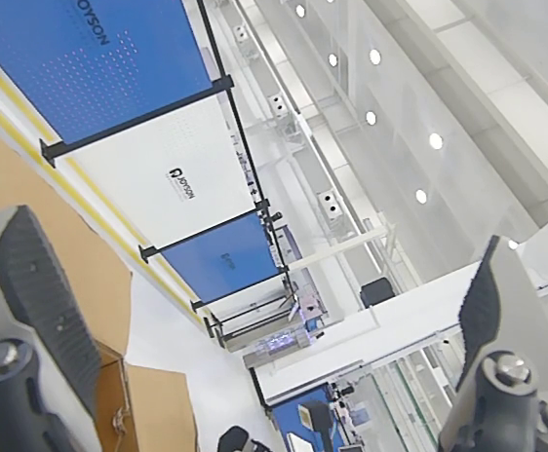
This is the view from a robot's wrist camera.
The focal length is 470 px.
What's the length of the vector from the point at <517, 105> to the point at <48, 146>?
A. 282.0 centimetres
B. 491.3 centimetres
B
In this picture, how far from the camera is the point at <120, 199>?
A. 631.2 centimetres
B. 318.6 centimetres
B
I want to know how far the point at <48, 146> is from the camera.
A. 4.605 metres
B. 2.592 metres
B
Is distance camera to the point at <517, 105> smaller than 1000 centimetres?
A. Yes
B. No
A
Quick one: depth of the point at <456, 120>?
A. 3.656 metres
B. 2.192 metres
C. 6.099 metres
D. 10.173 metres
C
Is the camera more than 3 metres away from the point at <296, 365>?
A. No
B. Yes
B
